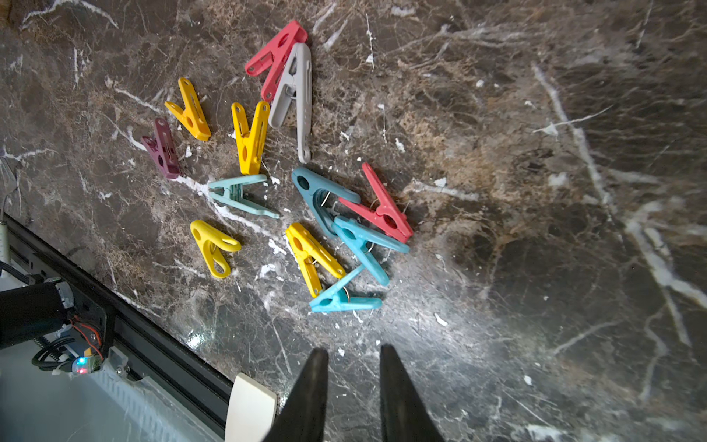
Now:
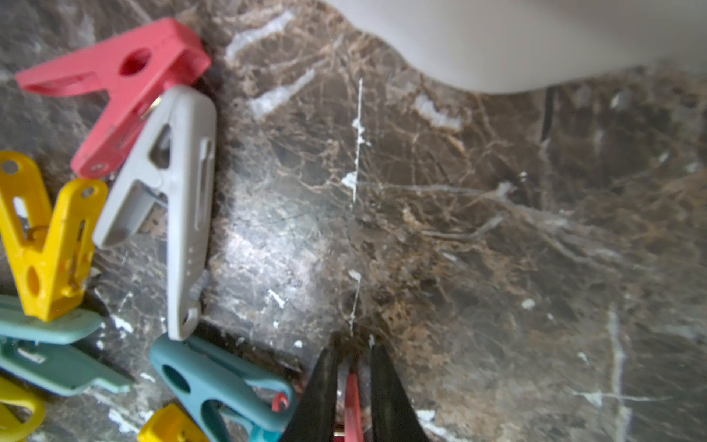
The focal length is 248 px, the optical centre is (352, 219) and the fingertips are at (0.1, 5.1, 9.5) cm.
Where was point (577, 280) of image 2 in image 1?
[504, 57]
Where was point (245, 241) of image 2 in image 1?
[327, 110]
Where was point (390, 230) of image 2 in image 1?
[393, 74]
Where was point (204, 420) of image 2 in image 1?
[316, 203]
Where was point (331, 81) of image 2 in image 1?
[354, 20]
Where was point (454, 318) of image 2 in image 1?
[439, 109]
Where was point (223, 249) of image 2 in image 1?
[318, 118]
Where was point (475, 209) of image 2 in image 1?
[433, 44]
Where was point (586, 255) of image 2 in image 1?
[502, 41]
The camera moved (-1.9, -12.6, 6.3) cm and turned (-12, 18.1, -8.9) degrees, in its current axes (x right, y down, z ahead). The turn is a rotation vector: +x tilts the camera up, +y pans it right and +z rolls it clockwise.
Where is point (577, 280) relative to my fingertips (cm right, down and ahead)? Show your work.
In image 1: (504, 57)
Lens distortion: small, but non-square pixels can throw off triangulation
Depth by eye ≈ 8.3 cm
Right of the camera ≈ 7.6 cm
Down from the camera ≈ 1.9 cm
From the fingertips = (right, down, depth) − fingertips = (7.6, 1.9, 8.3) − (0.1, 5.1, 9.5) = (7.5, -3.2, -1.2) cm
Between the fingers? no
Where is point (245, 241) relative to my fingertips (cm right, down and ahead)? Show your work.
In image 1: (327, 110)
Lens distortion: small, but non-square pixels can throw off triangulation
Depth by eye ≈ 9.0 cm
Right of the camera = (x − centre x) × depth / focal length = (245 − 352) × 9.0 / 248 = -3.9 cm
Down from the camera = (y − centre y) × depth / focal length = (241 − 219) × 9.0 / 248 = 0.8 cm
From the fingertips = (right, down, depth) − fingertips = (-3.9, 0.8, 9.0) − (0.1, 5.1, 9.5) = (-4.0, -4.3, -0.5) cm
Between the fingers? no
